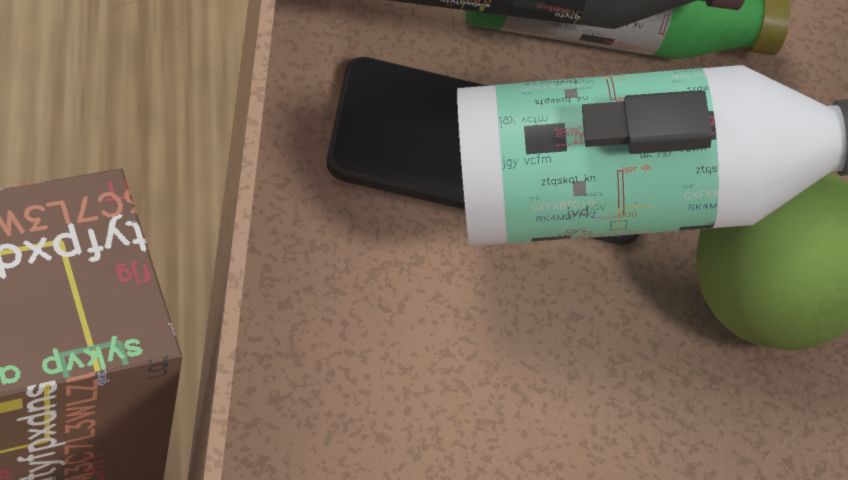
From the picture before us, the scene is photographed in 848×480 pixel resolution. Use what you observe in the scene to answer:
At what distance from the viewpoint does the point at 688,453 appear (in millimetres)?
611

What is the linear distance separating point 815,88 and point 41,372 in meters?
0.48

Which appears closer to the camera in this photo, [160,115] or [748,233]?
[748,233]

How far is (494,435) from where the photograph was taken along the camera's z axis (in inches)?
23.48

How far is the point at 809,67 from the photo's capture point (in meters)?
0.75

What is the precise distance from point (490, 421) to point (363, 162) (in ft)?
0.43

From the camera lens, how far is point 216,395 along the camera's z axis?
39.4 cm

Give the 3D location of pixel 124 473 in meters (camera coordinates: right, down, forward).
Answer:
(-0.092, 0.072, 0.455)

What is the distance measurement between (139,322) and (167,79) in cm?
27.9

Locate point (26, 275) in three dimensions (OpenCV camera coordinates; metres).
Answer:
(-0.109, 0.010, 0.406)

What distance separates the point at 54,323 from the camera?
400 millimetres

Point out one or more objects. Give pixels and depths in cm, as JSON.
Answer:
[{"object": "bottle", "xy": [627, 192], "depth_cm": 56.0}]

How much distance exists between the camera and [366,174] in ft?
2.12

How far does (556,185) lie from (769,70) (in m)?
0.23

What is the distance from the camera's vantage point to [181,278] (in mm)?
610

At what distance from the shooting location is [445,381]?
60.5cm

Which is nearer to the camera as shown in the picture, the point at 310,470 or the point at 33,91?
the point at 310,470
